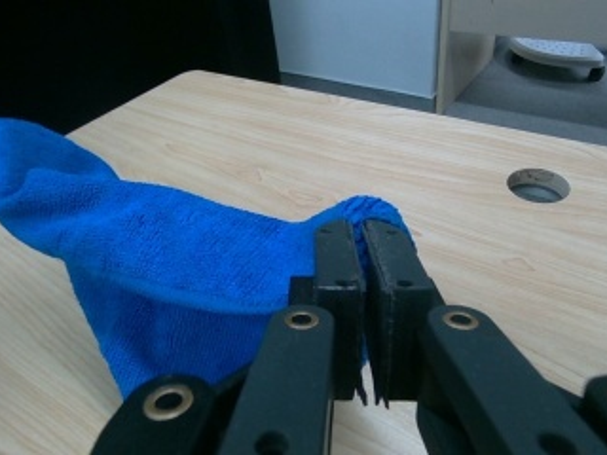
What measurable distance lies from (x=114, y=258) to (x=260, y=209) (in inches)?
9.45

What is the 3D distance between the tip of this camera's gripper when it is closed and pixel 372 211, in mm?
23

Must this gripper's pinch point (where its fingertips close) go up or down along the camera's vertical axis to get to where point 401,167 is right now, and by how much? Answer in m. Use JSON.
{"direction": "up", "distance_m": 0.065}

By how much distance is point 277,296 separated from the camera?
0.116m

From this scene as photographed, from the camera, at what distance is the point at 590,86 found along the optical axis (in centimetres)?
156.1

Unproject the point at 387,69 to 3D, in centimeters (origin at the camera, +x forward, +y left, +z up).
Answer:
(160.5, -33.3, 62.3)

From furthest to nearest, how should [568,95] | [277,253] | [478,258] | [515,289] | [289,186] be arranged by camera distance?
[568,95]
[289,186]
[478,258]
[515,289]
[277,253]

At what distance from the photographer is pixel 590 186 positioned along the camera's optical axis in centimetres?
33.8

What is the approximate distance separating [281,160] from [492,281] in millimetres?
245

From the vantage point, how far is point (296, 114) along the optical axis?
50.8cm

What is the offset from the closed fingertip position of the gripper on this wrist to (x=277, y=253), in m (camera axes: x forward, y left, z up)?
(0.021, 0.021, -0.002)

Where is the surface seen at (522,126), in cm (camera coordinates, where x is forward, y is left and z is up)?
(143.6, -78.3, 36.3)

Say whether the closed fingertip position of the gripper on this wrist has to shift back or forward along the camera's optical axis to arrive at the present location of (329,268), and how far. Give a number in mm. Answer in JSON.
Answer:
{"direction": "back", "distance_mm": 26}

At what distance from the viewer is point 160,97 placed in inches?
24.12

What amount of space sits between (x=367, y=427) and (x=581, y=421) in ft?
0.651

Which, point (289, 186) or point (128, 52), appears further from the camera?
point (128, 52)

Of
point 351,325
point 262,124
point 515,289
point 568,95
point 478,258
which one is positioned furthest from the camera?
point 568,95

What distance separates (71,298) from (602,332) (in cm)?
37.8

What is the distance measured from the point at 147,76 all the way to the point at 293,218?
1.234 metres

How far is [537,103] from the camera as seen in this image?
1.531m

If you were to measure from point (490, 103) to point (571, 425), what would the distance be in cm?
176.5

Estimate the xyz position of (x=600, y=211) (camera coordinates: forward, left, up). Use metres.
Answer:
(0.315, -0.235, 0.013)

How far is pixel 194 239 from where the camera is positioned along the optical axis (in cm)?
15.2

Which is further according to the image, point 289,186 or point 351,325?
point 289,186

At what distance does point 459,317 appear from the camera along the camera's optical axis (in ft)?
0.233

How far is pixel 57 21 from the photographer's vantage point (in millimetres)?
1116

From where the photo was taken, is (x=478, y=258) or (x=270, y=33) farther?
(x=270, y=33)
